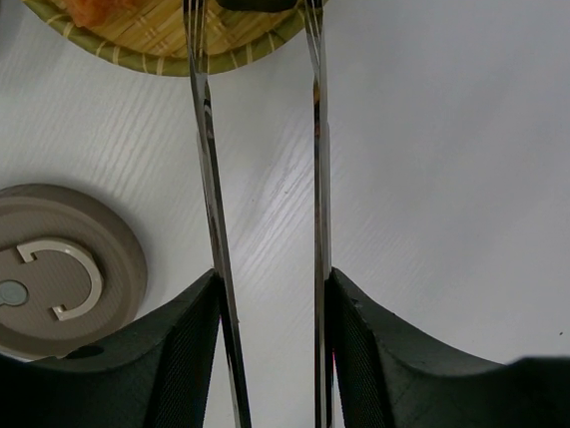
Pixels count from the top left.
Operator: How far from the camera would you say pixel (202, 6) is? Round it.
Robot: about 19 centimeters
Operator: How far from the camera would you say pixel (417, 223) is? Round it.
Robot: about 27 centimeters
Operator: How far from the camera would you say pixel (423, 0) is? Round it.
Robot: about 21 centimeters
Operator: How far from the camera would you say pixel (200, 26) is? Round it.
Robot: about 19 centimeters
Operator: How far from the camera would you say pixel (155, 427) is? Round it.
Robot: about 6 centimeters
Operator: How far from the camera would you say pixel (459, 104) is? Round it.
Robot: about 24 centimeters
